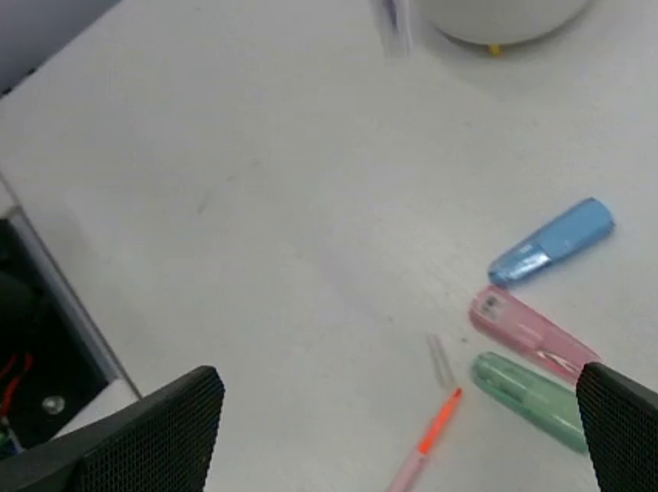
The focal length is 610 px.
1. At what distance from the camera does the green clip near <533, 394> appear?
The depth at the green clip near <533, 394> is 13.1 inches.
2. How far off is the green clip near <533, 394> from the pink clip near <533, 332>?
The 3D distance between the pink clip near <533, 332> and the green clip near <533, 394> comes to 1.5 inches.
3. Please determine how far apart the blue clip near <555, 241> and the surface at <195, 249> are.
A string stretched from the blue clip near <555, 241> to the surface at <195, 249> would measure 10.3 inches.
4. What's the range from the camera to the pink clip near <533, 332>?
The distance between the lens and the pink clip near <533, 332> is 13.7 inches.
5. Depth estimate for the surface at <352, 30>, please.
Measured from the camera, the surface at <352, 30> is 20.3 inches away.
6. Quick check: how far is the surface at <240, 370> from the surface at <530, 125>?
Straight-line distance, the surface at <240, 370> to the surface at <530, 125>: 10.4 inches.
